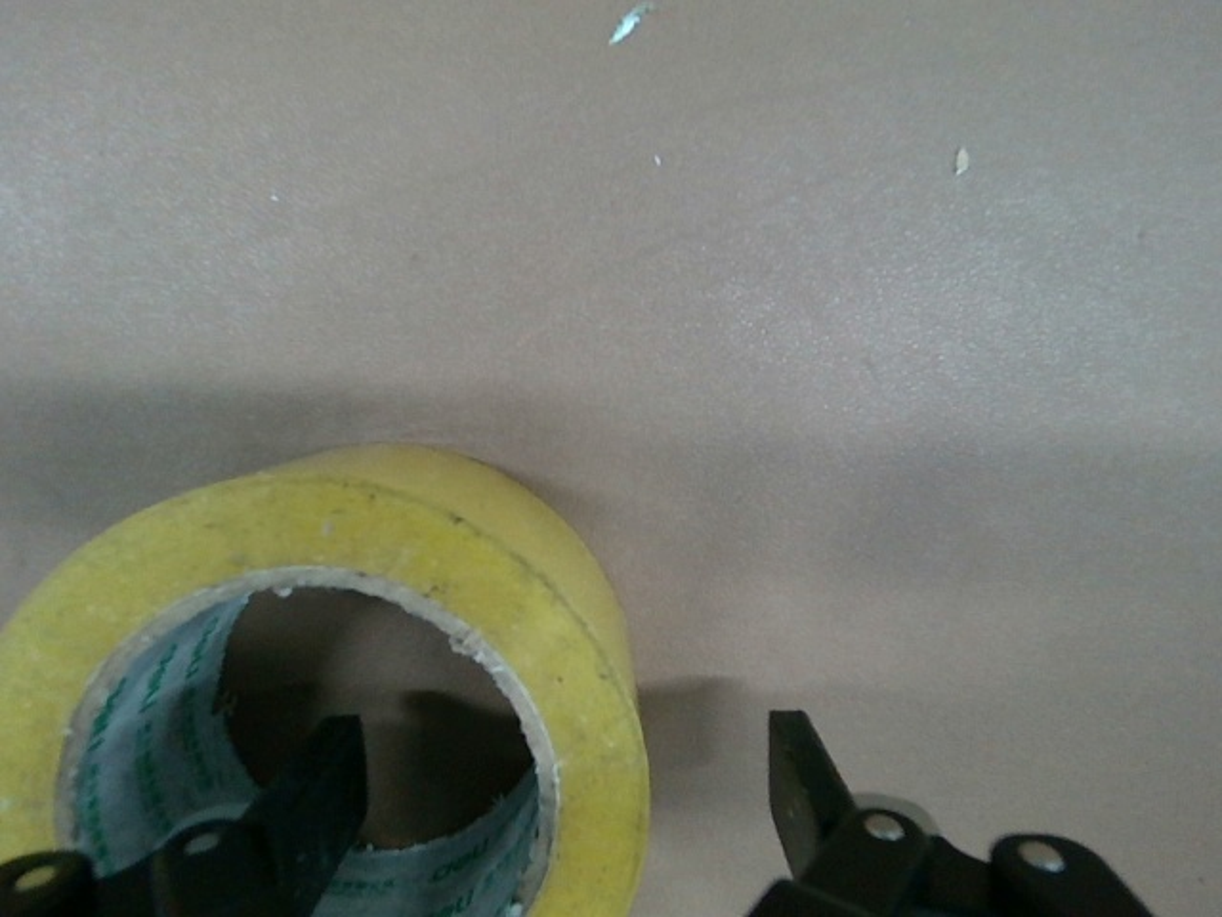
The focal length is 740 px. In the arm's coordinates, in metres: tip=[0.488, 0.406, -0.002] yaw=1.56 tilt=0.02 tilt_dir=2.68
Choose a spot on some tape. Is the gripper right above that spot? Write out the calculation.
Tape: at (117, 753)
Where the gripper would land: (567, 730)
Offset right in the image ≈ -0.073 m
Offset up in the image ≈ 0.016 m, after correcting for the viewing angle (in raw pixels, the point is below the landing spot)
Image right, in the arm's axes = (cos(yaw), sin(yaw)) = (cos(1.56), sin(1.56)) = (0.011, 1.000)
Image up, in the arm's axes = (-sin(yaw), cos(yaw)) = (-1.000, 0.011)
Move = offset right * image right + offset up * image up = -0.073 * (0.011, 1.000) + 0.016 * (-1.000, 0.011) = (-0.017, -0.073) m
Target = tip + move = (0.488, 0.406) + (-0.017, -0.073) = (0.471, 0.333) m
Length of the move = sqrt((-0.017)^2 + (-0.073)^2) = 0.075 m
Lined up (within 0.02 m)? 0.075 >= 0.02, so no
